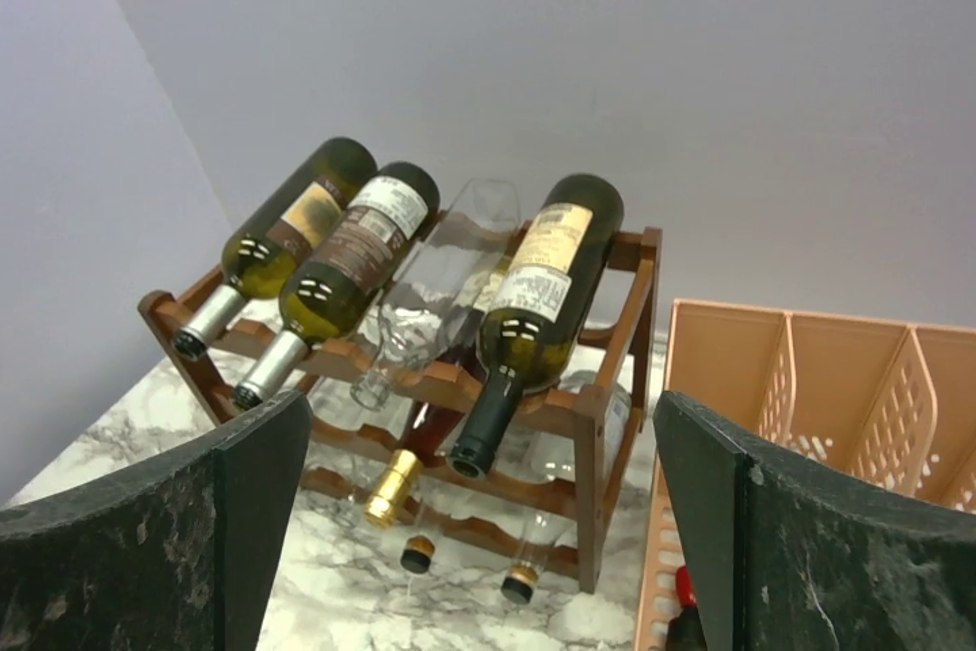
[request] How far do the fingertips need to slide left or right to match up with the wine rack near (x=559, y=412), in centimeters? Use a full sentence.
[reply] Seen from the wrist camera, the wine rack near (x=559, y=412) is offset from the fingertips by 4.3 cm to the right.
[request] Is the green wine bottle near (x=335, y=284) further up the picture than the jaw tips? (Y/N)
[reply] Y.
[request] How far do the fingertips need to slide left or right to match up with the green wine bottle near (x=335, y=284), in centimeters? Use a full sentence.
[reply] Seen from the wrist camera, the green wine bottle near (x=335, y=284) is offset from the fingertips by 13.6 cm to the left.
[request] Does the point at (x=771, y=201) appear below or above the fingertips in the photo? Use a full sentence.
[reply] The point at (x=771, y=201) appears above the fingertips in the photo.
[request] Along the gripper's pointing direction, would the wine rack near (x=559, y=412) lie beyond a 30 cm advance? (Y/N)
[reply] N
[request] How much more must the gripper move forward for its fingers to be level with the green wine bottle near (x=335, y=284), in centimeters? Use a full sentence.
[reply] In the pointing direction, the distance still to close between the jaws and the green wine bottle near (x=335, y=284) is 26.6 cm.
